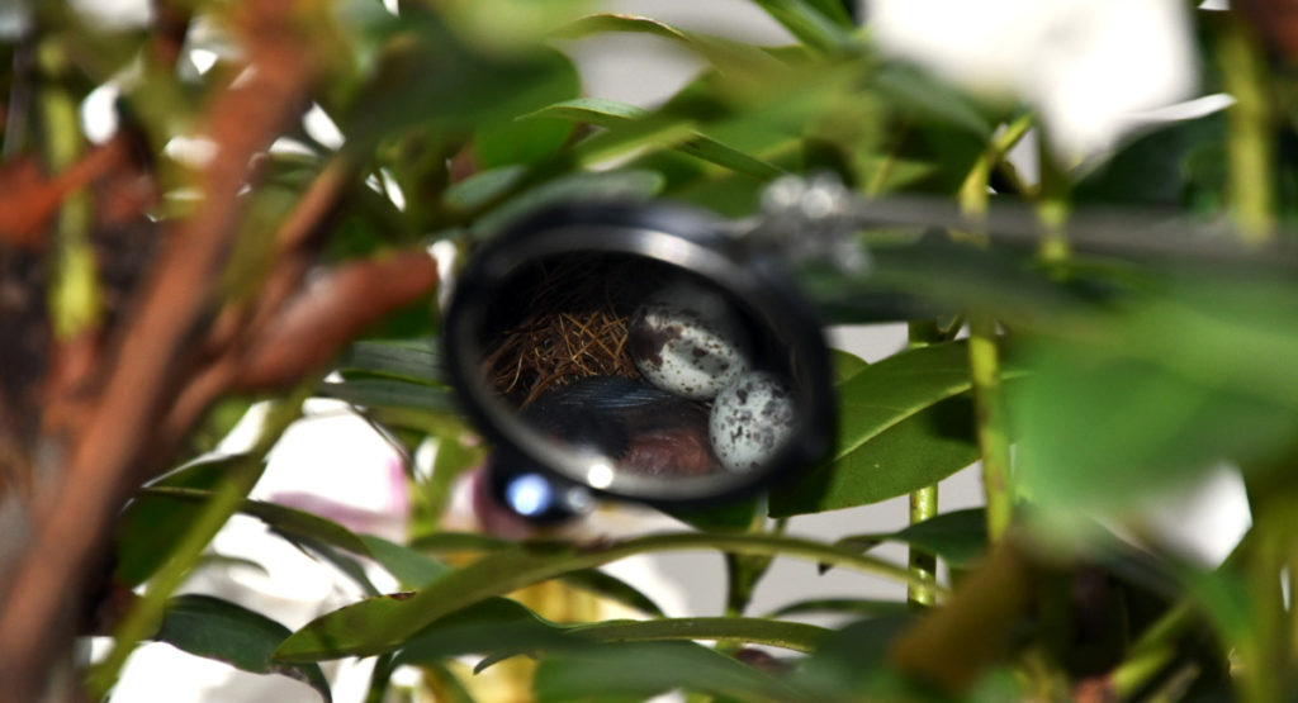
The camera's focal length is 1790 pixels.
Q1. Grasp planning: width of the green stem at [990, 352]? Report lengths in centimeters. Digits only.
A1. 0.3

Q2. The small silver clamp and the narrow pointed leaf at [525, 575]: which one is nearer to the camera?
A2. small silver clamp

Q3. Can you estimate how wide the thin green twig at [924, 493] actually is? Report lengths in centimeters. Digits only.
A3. 0.3

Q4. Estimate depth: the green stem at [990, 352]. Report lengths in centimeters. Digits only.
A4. 18.6

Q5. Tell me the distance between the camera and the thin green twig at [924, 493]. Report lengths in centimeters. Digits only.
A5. 23.3

